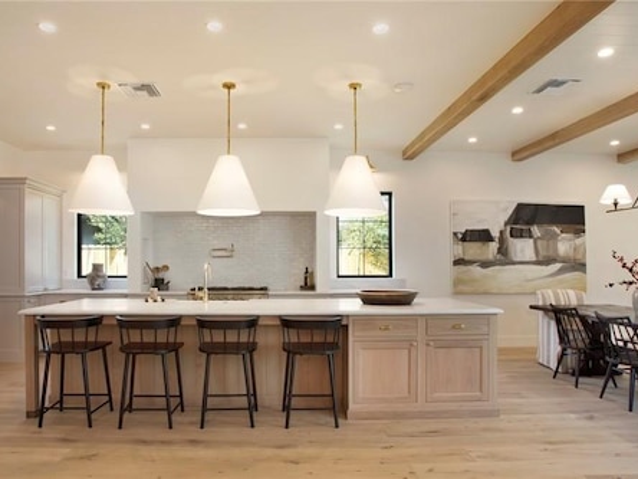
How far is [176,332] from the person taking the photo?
370 centimetres

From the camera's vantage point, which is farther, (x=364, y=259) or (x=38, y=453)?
(x=364, y=259)

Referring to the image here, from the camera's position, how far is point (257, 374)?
3.98 meters

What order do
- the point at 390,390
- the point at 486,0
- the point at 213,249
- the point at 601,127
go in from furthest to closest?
the point at 213,249 > the point at 601,127 > the point at 390,390 > the point at 486,0

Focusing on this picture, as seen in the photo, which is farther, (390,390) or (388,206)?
(388,206)

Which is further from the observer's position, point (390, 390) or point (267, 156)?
point (267, 156)

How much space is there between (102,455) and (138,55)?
2.91 meters

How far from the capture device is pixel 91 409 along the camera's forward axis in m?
3.80

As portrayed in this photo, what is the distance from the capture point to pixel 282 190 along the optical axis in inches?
246

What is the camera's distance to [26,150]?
6.51 metres

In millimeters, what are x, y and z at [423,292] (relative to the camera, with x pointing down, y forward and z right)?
(788, 7160, 1527)

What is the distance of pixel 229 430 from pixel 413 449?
132 centimetres

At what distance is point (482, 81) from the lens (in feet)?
13.8

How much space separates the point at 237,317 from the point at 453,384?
1798 millimetres

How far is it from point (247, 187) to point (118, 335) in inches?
66.2

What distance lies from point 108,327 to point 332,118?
10.6 feet

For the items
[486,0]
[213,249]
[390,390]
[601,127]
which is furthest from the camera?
[213,249]

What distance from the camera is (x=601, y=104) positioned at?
5140 millimetres

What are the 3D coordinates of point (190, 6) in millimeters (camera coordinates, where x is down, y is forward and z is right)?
(-1475, 2963, -819)

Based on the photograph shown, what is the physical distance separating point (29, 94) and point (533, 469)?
513cm

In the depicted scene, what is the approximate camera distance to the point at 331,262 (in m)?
6.98

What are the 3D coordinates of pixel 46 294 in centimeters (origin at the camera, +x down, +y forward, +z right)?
(71, 593, -353)

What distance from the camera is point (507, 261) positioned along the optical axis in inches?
287
